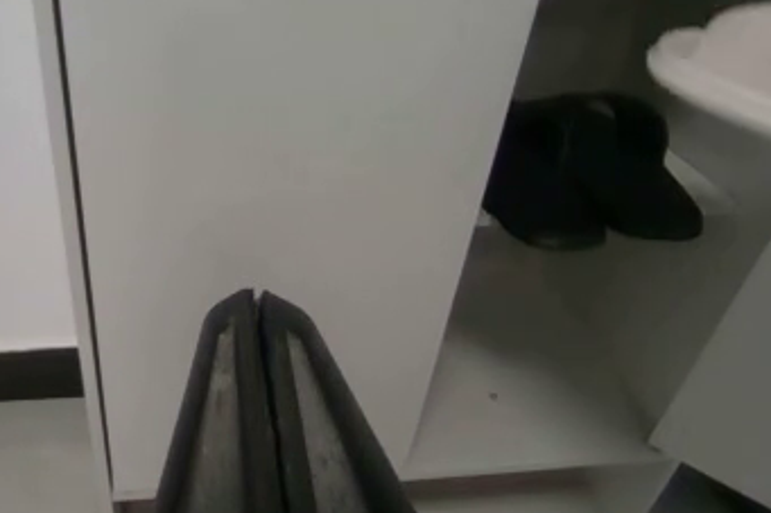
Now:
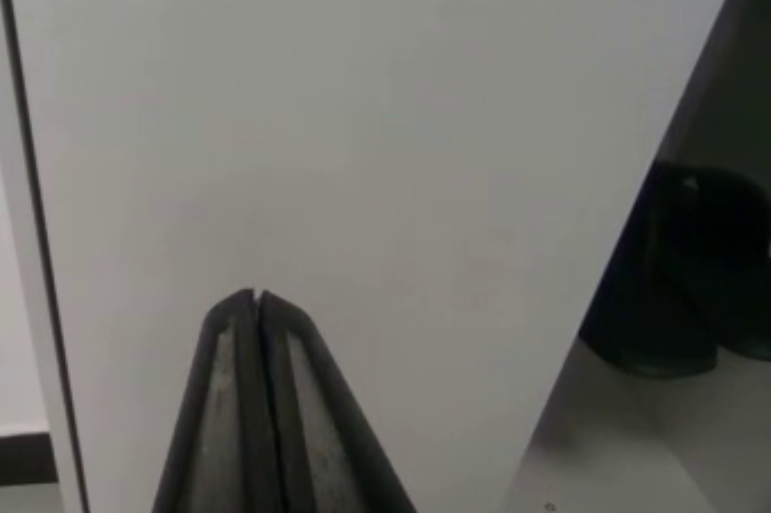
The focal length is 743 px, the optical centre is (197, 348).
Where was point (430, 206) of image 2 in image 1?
[359, 79]
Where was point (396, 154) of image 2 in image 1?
[331, 36]
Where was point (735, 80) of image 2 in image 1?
[644, 28]
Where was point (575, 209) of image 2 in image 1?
[468, 85]
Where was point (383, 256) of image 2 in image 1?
[326, 120]
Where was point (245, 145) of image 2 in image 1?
[221, 25]
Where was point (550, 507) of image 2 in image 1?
[493, 395]
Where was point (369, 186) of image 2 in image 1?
[312, 61]
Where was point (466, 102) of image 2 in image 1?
out of view
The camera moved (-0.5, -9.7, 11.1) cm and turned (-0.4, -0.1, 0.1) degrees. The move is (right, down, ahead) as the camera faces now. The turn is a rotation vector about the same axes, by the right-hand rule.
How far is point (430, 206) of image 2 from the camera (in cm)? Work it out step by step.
Match in image 1: (359, 79)
Lens distortion: small
Corrected for the turn = (359, 79) rotated by (0.4, 0.1, -0.1) degrees = (360, 73)
Disparity in y = 73 - 206 = -133 px
Pixels from centre = 73 - 348 = -275 px
Depth = (focal length · move down - pixels from centre · move ahead) / disparity = (743 · (-9.7) - (-275) · 11.1) / (-133) = (-7207.1 - (-3052.5)) / (-133) = -4154.6 / (-133) = 31.2 cm
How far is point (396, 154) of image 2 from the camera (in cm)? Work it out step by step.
Match in image 1: (331, 36)
Lens distortion: small
Corrected for the turn = (331, 36) rotated by (0.4, 0.1, -0.1) degrees = (332, 30)
Disparity in y = 30 - 154 = -124 px
Pixels from centre = 30 - 348 = -318 px
Depth = (focal length · move down - pixels from centre · move ahead) / disparity = (743 · (-9.7) - (-318) · 11.1) / (-124) = (-7207.1 - (-3529.8)) / (-124) = -3677.3 / (-124) = 29.7 cm
